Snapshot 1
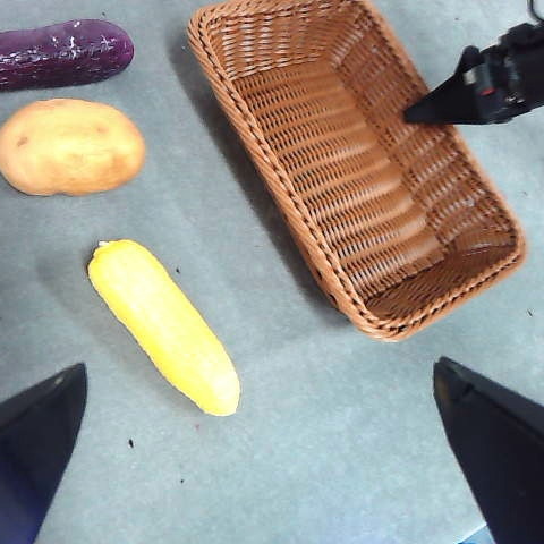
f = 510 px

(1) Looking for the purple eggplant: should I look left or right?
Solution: Left.
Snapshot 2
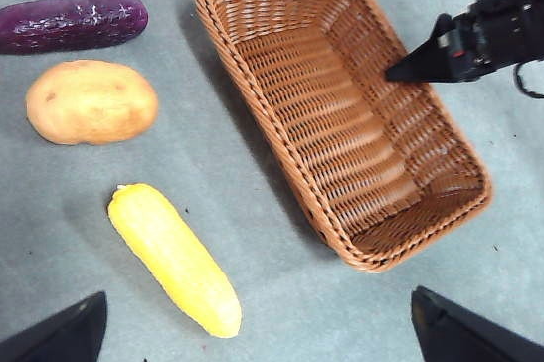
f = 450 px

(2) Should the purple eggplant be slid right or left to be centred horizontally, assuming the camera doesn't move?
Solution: Right.
